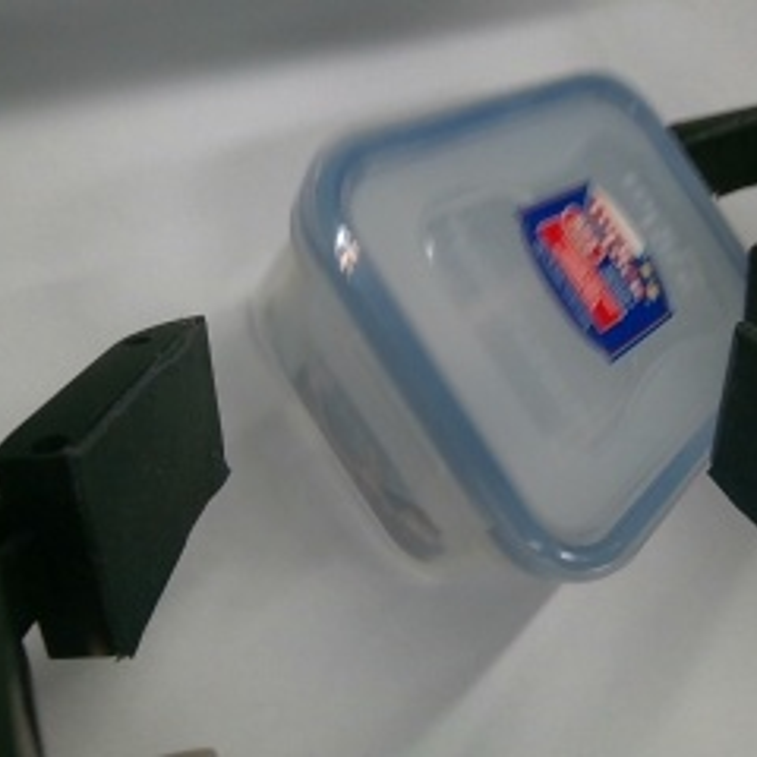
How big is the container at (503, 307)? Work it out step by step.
Physical span ≈ 9.0 cm
Edge pixels: (401, 123), (648, 534)
Span in pixels = √((648 - 401)² + (534 - 123)²) = 480 px
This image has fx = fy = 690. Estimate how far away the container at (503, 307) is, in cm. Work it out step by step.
Distance = focal length · physical span / span in pixels = 690 · 9.0 / 480 = 12.9 cm
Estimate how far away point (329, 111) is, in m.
0.194
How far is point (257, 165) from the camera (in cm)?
17.4
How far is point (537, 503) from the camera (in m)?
0.114
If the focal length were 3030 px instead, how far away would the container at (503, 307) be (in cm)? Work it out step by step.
Distance = focal length · physical span / span in pixels = 3030 · 9.0 / 480 = 56.8 cm
